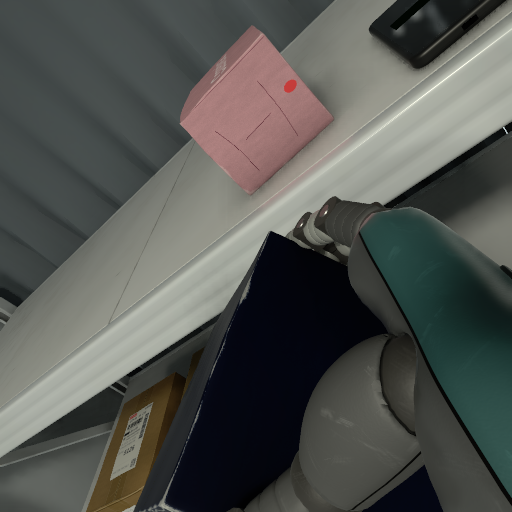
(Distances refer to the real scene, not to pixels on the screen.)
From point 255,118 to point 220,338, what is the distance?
0.18 metres

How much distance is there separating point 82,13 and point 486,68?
725mm

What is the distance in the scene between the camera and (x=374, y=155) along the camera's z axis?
270 millimetres

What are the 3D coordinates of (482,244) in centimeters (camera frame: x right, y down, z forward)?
(32.9, -1.7, 63.2)

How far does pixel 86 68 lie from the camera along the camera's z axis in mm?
796

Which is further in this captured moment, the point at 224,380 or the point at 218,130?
the point at 218,130

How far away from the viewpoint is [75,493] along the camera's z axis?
3.690 ft

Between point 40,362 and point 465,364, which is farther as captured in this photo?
point 40,362

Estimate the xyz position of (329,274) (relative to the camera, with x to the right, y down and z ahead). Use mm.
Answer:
(35, 9, 210)

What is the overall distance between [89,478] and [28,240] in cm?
65.7

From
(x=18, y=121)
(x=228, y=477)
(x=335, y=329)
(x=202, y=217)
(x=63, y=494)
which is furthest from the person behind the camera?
(x=63, y=494)

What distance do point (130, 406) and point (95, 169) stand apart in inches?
19.79

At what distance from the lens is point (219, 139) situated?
0.32m

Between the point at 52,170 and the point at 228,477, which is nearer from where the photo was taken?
the point at 228,477

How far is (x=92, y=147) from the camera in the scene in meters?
0.90

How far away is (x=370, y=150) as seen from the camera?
10.56 inches

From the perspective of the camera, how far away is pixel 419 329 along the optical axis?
9.2 cm

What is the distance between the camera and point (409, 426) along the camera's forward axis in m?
0.09

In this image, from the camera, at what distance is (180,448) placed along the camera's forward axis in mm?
161

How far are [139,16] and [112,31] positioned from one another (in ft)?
0.18

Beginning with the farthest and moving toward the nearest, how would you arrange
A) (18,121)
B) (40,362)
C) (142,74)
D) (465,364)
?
(18,121)
(142,74)
(40,362)
(465,364)

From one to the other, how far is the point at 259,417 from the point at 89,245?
0.79 meters

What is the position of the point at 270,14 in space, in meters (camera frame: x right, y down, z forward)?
(0.024, -0.397, 0.715)
